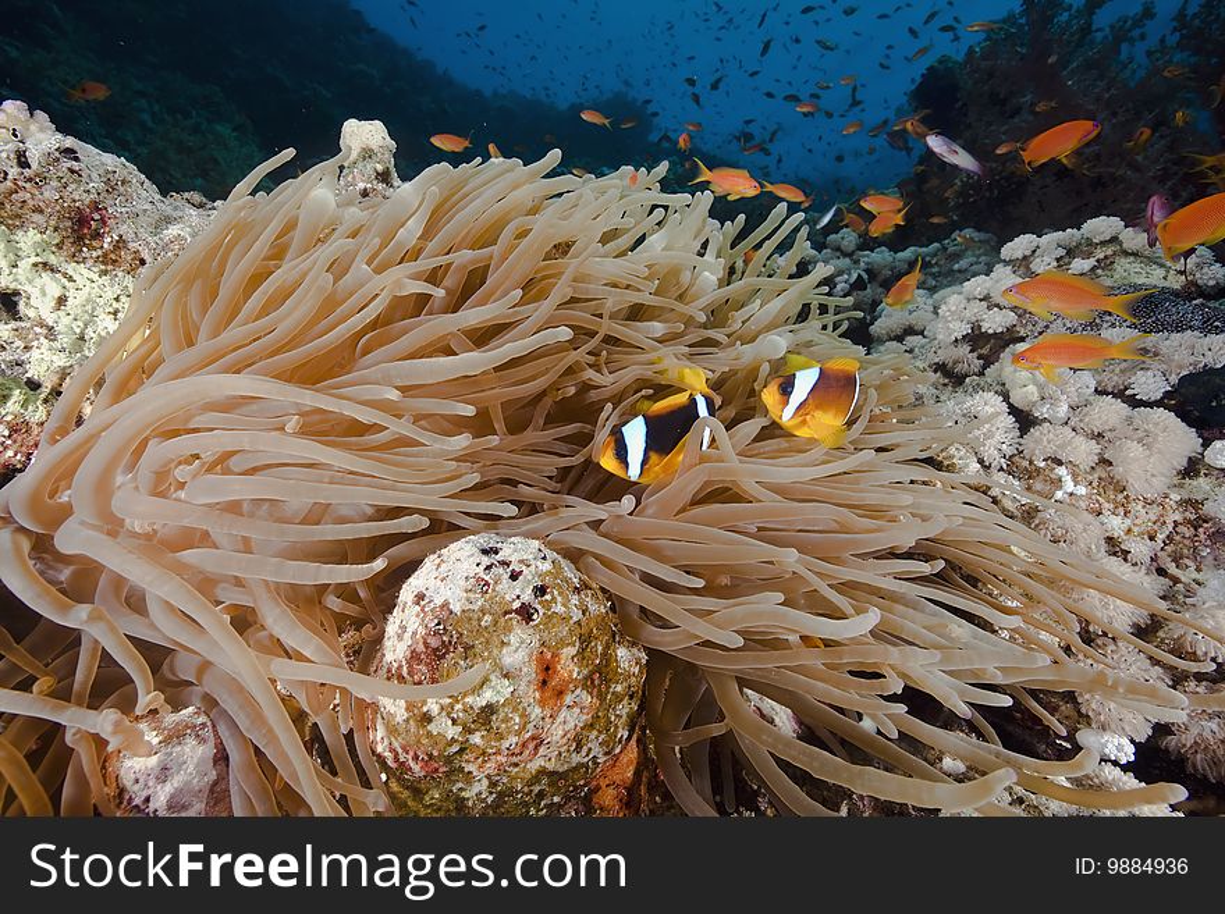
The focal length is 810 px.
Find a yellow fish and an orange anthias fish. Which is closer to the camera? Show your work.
Yellow fish: at (1069, 297), depth ≈ 49.4 cm
Orange anthias fish: at (1073, 354), depth ≈ 44.1 cm
Depths: 44.1 < 49.4
Closer to the camera: orange anthias fish
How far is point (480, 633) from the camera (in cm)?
21.0
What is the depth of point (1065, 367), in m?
0.460
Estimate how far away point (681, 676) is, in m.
0.266
